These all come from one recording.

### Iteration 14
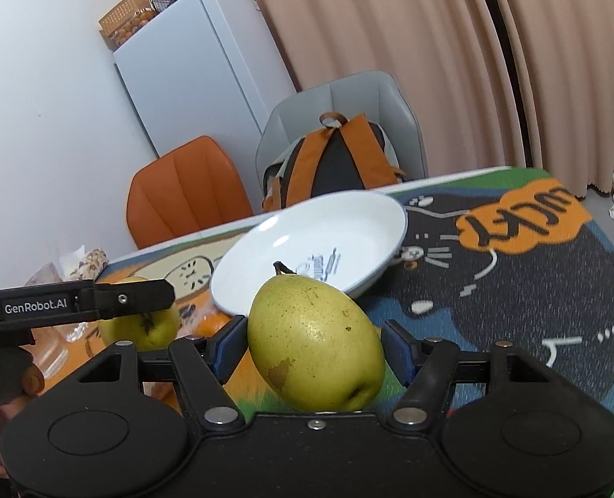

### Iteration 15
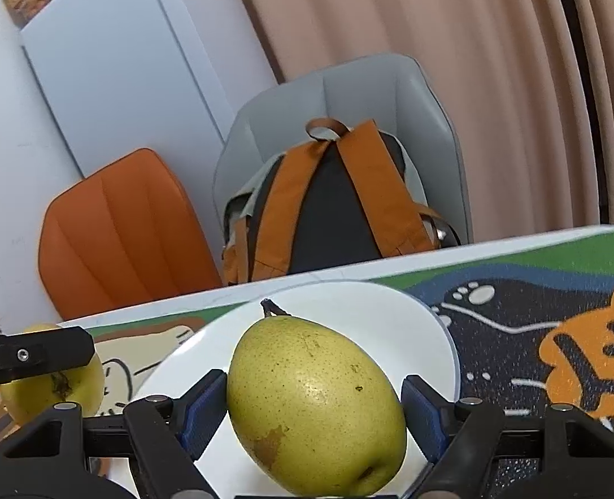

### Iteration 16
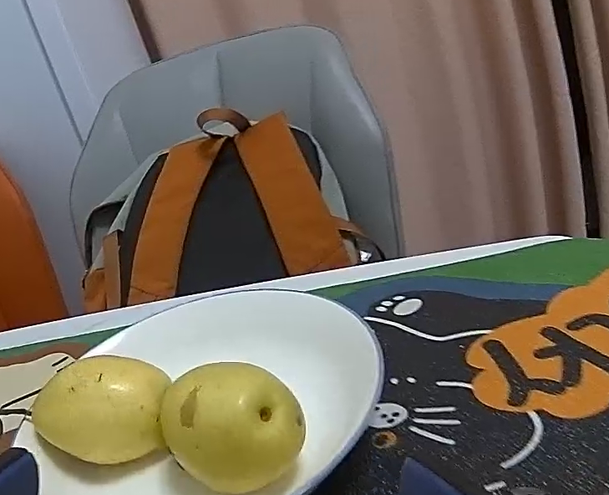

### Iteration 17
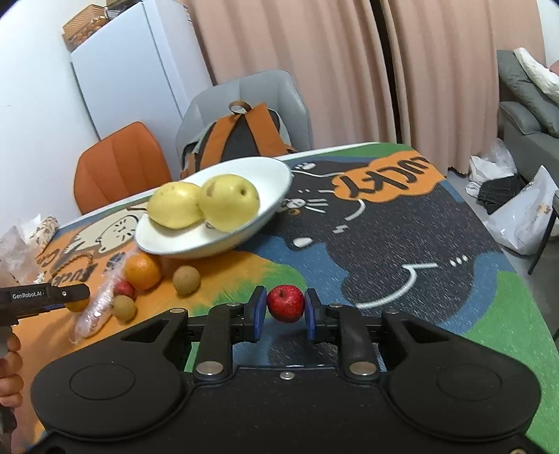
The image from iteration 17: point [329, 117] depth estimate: 1.385 m
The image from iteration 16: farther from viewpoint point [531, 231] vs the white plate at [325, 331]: point [531, 231]
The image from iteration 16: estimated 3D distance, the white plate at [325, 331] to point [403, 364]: 0.052 m
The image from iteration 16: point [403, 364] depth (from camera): 0.357 m
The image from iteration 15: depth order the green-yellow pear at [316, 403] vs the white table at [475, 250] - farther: the white table
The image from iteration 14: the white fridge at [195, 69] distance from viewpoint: 0.984 m
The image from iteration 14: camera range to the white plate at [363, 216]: 0.349 m
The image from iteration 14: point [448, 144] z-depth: 1.337 m
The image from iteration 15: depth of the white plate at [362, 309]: 0.262 m
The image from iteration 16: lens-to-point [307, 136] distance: 0.760 m
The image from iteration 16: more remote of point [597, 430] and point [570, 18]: point [570, 18]
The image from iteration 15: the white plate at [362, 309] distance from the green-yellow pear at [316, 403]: 0.158 m
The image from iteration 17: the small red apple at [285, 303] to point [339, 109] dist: 1.459 m
